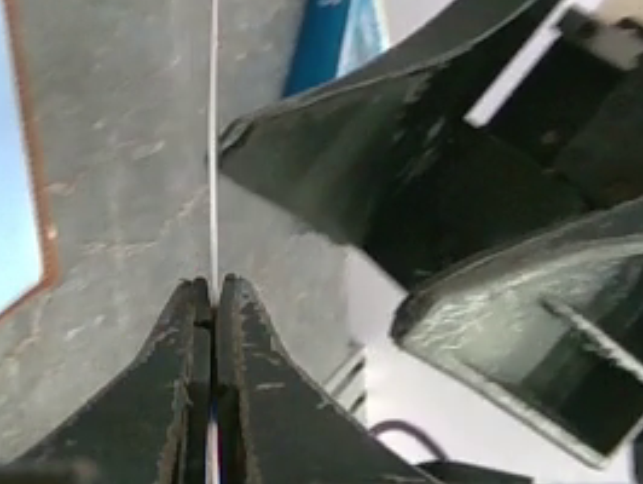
### What depth would a depth sensor at the camera report for pixel (x=322, y=223) (centimeters)?
25.4

### Distance, pixel (x=390, y=98) to pixel (x=322, y=223) (centimeters)?
3.9

### Depth difference? pixel (x=267, y=286) vs. pixel (x=508, y=170). (Unit: centimeters)
31.1

### Say which is nearer to the lens: pixel (x=308, y=204) or pixel (x=13, y=59).
pixel (x=308, y=204)

### is pixel (x=390, y=98) behind pixel (x=73, y=356) depth-wise
Reply YES or NO.
NO

### Let me check the distance from pixel (x=267, y=286) to pixel (x=73, y=356). (Unit: centimeters)
23.4

